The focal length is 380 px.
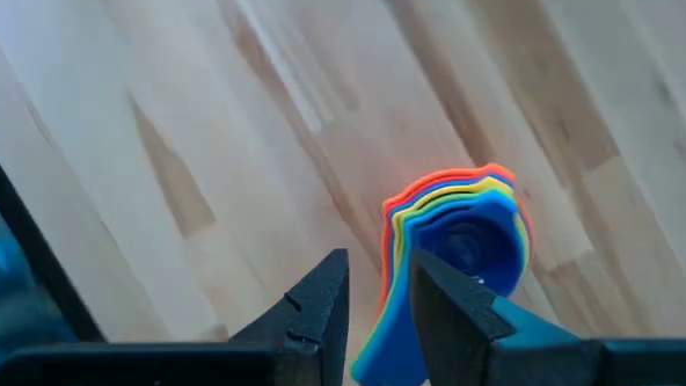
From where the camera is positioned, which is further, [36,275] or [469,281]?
[36,275]

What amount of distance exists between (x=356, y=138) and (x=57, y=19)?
0.787 feet

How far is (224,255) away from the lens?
0.282m

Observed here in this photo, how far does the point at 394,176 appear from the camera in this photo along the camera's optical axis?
265mm

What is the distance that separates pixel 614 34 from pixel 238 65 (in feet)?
0.834

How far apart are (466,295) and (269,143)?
21.9 centimetres

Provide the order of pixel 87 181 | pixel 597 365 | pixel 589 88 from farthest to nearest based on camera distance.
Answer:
pixel 87 181, pixel 589 88, pixel 597 365

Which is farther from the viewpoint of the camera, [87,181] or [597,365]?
[87,181]

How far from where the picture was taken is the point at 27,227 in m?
0.296

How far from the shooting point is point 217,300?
28.6 cm

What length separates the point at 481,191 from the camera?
19.3cm

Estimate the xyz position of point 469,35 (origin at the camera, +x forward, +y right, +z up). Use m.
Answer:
(0.251, 0.085, 0.106)

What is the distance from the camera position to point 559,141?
25.1 cm

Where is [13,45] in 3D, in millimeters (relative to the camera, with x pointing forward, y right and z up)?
(285, -249, 111)

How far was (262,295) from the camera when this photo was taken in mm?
282

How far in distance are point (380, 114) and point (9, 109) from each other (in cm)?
28.4

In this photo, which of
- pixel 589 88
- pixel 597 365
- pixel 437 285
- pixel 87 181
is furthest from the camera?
pixel 87 181

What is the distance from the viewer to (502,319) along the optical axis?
6.4 cm

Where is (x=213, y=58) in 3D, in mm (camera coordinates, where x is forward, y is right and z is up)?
(271, -93, 96)

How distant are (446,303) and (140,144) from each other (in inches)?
10.85

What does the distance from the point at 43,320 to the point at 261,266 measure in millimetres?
181

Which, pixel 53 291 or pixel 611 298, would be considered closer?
pixel 611 298

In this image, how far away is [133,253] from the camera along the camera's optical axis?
11.40 inches
